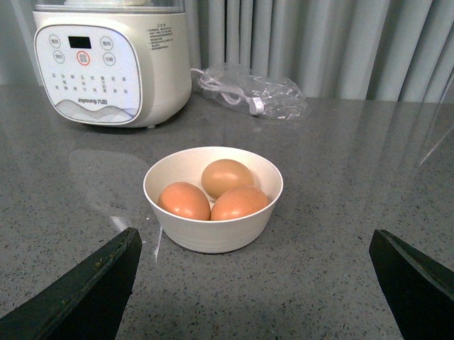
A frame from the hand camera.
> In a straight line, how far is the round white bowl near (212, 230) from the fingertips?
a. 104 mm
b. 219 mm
a. 104 mm
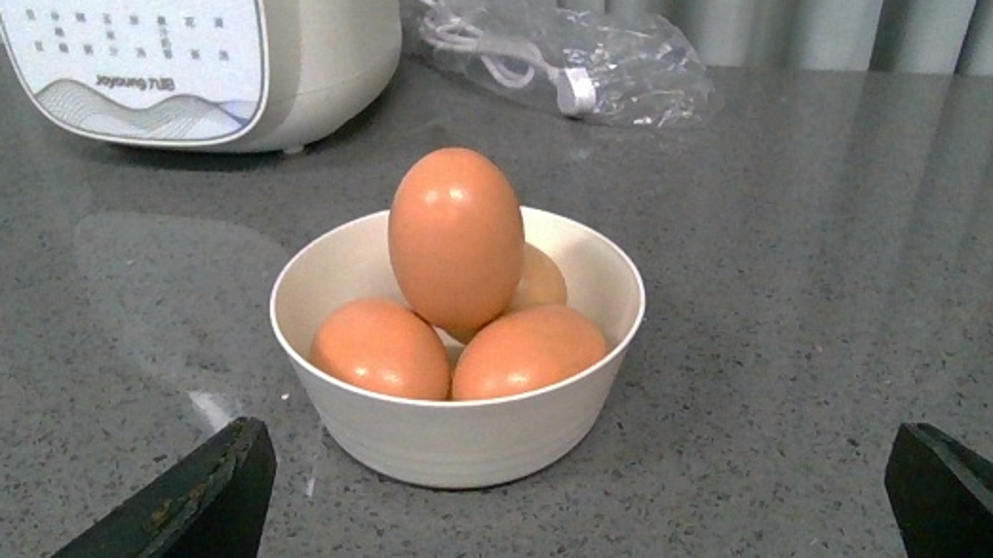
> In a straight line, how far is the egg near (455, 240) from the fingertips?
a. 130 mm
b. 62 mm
a. 130 mm
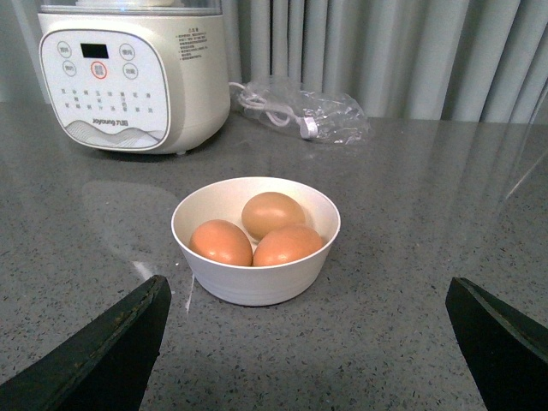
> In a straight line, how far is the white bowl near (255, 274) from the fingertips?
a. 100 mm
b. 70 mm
a. 100 mm
